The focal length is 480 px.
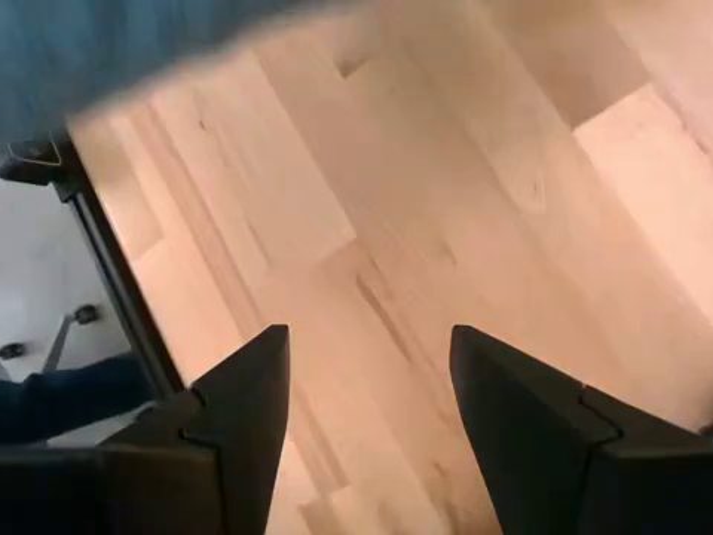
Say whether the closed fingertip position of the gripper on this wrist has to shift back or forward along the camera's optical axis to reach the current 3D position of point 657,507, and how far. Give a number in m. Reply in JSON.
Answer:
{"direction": "back", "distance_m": 0.059}

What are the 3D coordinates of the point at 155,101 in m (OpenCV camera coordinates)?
(-0.164, -0.134, 0.381)

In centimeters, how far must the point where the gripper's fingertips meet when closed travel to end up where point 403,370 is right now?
21.1

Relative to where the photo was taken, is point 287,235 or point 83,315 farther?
point 83,315

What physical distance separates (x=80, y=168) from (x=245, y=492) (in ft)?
1.39

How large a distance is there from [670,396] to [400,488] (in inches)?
6.43

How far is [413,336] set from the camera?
31.1cm

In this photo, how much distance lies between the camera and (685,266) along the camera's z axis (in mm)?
261

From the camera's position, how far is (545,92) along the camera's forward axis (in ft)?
0.93

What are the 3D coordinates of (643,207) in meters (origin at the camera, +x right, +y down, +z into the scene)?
(0.154, -0.032, 0.267)

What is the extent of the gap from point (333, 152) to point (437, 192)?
3.04 inches

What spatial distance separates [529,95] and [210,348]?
0.28 m

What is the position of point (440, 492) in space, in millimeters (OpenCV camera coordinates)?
(52, 139, 301)

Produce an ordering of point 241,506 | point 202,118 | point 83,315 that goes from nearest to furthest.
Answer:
point 241,506 → point 202,118 → point 83,315

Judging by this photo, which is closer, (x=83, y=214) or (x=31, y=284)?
(x=83, y=214)

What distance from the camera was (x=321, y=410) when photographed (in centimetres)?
33.2

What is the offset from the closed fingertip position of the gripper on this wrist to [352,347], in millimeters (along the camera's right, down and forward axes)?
(-7, 35, 215)

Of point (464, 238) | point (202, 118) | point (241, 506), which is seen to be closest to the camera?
point (241, 506)

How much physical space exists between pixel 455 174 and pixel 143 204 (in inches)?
9.88

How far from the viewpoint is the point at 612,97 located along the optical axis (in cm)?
27.2

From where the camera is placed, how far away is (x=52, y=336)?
1.53 meters

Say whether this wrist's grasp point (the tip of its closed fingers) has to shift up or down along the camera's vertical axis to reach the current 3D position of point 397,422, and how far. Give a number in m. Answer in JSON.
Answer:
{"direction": "down", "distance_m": 0.082}

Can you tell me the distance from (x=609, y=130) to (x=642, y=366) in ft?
0.43

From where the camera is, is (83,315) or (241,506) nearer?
(241,506)

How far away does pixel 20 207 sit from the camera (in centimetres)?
160.6

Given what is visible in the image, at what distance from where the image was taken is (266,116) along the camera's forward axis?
346 millimetres

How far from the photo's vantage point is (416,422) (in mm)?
309
